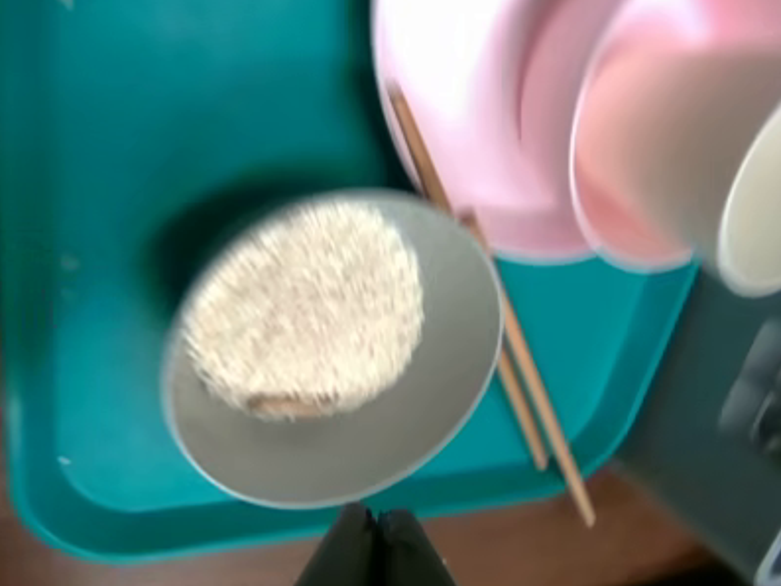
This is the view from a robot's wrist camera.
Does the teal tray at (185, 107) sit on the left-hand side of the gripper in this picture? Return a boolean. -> true
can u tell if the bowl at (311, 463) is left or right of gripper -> left
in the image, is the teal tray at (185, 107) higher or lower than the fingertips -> higher
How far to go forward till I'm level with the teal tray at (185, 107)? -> 0.139m
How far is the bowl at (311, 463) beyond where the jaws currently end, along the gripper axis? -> 0.126m
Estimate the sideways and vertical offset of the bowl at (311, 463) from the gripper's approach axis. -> left: 0.026m, down: 0.092m
